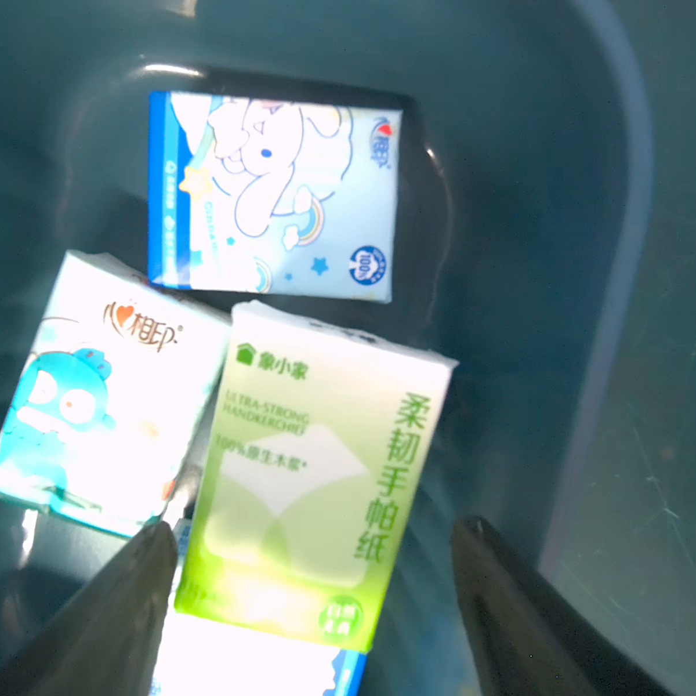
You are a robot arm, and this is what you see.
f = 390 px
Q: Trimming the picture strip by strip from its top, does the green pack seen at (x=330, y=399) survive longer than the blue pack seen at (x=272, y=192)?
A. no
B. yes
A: B
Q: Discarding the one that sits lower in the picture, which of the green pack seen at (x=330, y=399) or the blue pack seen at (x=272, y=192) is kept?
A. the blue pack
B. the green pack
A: A
